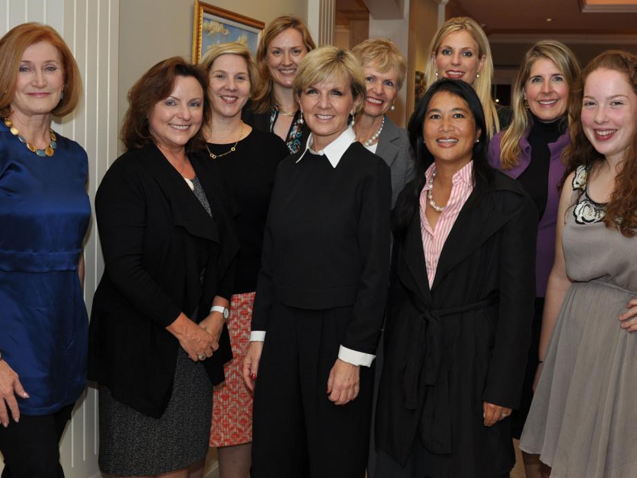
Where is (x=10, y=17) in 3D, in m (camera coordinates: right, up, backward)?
(-1.09, 0.78, -2.71)

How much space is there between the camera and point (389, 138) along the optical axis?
9.91ft

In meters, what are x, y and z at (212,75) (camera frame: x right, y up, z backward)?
(-0.42, 0.65, -3.02)

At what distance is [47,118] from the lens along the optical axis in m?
2.41

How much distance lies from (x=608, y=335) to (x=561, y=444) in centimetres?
37

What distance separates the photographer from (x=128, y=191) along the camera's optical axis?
8.28 feet

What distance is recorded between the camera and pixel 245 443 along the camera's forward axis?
123 inches

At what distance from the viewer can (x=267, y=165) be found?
3.03 m

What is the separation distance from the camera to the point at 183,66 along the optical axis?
2674 millimetres

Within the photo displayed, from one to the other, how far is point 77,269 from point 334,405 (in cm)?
96

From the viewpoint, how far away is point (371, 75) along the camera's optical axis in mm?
3028

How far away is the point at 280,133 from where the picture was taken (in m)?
3.33

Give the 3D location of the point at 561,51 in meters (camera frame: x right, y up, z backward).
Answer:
(0.95, 0.74, -2.93)

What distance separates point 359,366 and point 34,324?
1026 mm

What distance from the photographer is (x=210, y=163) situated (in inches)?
112

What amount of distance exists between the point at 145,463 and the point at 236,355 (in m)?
0.65

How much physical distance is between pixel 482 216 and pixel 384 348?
0.57m

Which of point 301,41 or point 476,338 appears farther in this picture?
point 301,41

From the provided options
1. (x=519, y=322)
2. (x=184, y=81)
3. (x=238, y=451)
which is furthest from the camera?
(x=238, y=451)

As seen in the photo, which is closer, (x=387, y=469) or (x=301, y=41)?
(x=387, y=469)

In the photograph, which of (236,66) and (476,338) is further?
(236,66)

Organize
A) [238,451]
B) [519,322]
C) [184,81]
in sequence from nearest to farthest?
[519,322] < [184,81] < [238,451]

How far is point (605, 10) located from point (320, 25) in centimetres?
760
